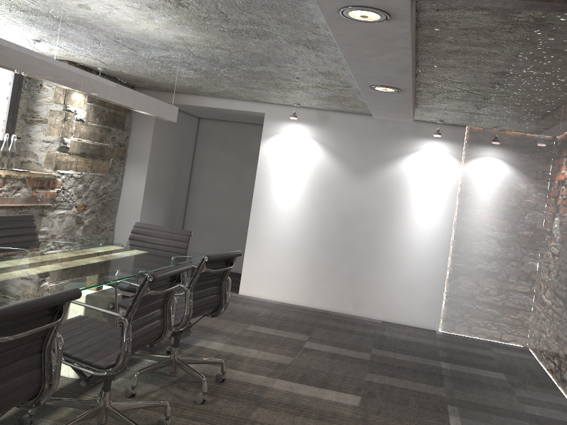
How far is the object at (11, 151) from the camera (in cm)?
513.8
